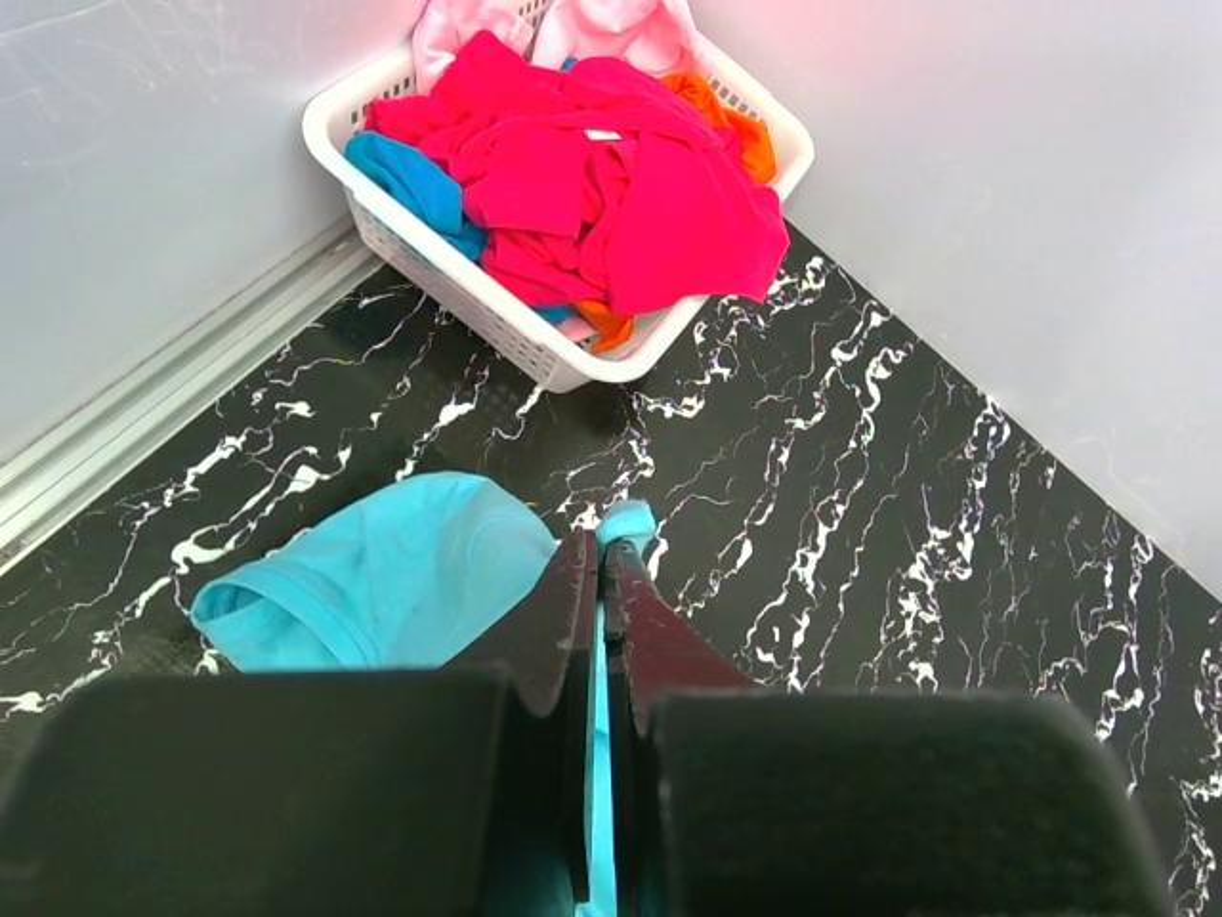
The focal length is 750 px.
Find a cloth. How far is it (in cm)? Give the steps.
Position in the image: (396, 167)
Opposite edges: (358, 136), (486, 239)
Apparent span = sqrt((486 - 358)^2 + (239 - 136)^2) = 164 px
True span: about 9.7 cm
Depth = focal length * true span / apparent span = 750 * 9.7 / 164 = 44.4 cm
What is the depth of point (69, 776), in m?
0.03
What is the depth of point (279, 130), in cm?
44.0
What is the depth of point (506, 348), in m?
0.53
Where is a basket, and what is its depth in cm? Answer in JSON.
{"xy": [422, 256], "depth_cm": 47.7}
